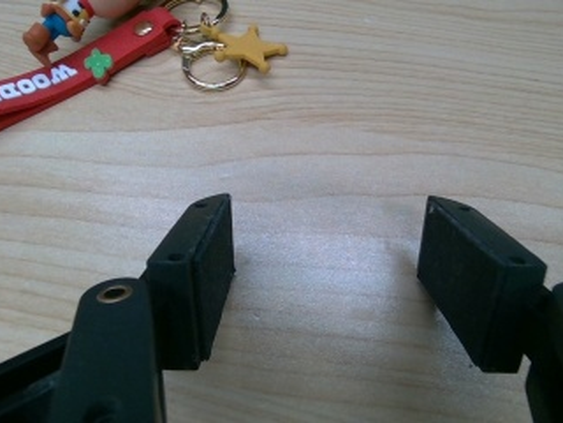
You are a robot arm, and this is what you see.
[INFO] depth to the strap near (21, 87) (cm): 13.5
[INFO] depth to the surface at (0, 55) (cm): 15.1
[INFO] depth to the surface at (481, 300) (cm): 6.9
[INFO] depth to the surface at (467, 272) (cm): 7.4
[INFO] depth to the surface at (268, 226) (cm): 11.5
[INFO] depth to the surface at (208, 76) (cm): 14.4
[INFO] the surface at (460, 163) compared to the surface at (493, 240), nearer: surface at (493, 240)
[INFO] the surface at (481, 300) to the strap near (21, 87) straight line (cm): 15.5
